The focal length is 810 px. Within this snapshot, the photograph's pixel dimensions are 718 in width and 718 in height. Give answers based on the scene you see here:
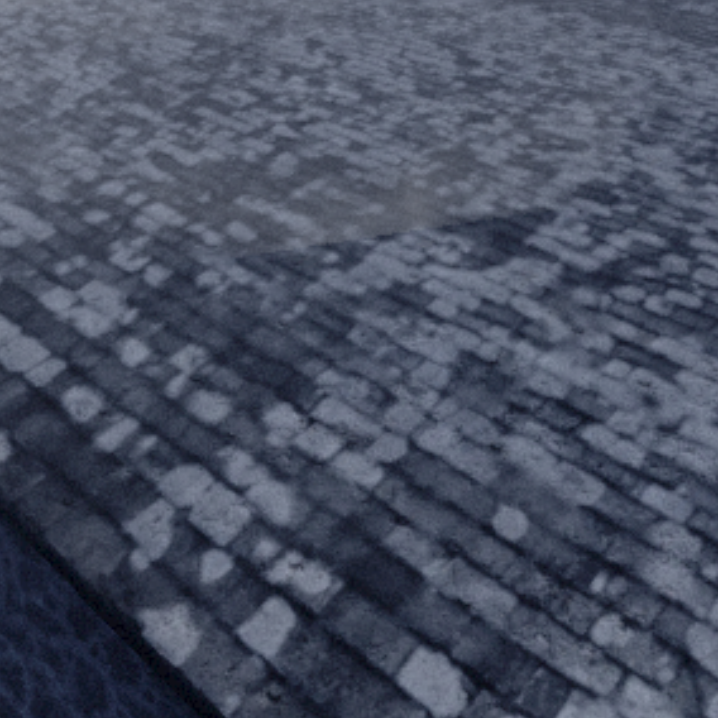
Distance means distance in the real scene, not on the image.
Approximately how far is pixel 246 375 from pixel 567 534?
8.01ft

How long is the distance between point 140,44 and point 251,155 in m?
3.39

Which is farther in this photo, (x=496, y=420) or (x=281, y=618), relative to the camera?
(x=496, y=420)

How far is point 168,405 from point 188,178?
2.89 meters

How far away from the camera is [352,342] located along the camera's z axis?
19.0ft

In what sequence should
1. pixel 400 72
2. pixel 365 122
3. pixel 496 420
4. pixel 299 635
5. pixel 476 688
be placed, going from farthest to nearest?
pixel 400 72 → pixel 365 122 → pixel 496 420 → pixel 299 635 → pixel 476 688

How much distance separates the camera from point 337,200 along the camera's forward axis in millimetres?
7082

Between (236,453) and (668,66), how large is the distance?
605cm

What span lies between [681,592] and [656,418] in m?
1.16

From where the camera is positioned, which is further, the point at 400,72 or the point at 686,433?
the point at 400,72

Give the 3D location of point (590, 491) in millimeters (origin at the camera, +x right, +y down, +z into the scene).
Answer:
(1348, 770, 4707)

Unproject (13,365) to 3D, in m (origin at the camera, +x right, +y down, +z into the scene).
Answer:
(-2.59, 0.04, 6.09)

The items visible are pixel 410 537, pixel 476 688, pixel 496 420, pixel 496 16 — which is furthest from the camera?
pixel 496 16

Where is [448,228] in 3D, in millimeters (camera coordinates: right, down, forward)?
(735, -1068, 6610)

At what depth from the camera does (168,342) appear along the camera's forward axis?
6036mm

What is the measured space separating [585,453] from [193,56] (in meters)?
7.14

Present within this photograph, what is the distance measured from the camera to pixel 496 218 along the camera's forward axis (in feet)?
21.8

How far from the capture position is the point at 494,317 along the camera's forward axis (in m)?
5.79

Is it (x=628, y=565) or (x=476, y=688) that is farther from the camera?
(x=628, y=565)

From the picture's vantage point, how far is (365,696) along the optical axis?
13.4 feet

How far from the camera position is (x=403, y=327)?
5.82 meters

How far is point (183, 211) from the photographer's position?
7243 millimetres

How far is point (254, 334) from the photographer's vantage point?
597cm
